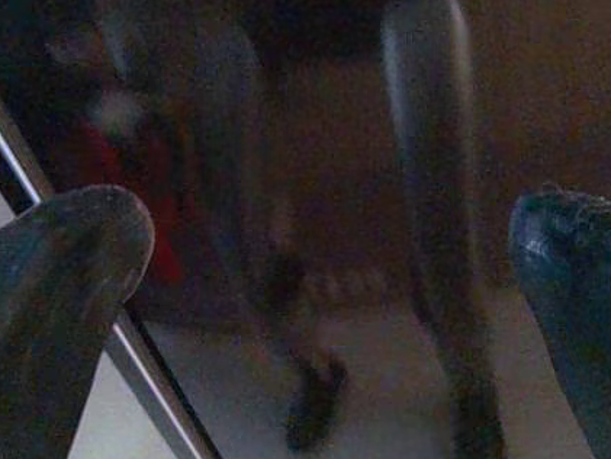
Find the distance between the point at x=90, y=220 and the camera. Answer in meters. About 0.081 m
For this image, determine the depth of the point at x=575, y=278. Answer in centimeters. About 8.2 cm
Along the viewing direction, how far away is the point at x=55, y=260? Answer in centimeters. About 7.2 cm
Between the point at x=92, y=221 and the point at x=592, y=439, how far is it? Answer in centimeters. About 7.4 cm
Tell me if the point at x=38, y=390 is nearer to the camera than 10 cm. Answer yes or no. Yes
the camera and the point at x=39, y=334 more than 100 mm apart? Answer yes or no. No
